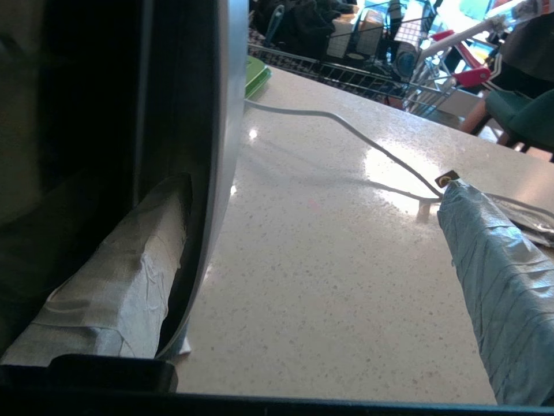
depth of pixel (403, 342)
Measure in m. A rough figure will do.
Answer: About 0.32 m
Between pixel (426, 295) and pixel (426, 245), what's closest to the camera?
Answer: Pixel (426, 295)
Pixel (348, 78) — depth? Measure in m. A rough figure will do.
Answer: About 1.27 m
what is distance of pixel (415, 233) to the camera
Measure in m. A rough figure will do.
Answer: About 0.45 m
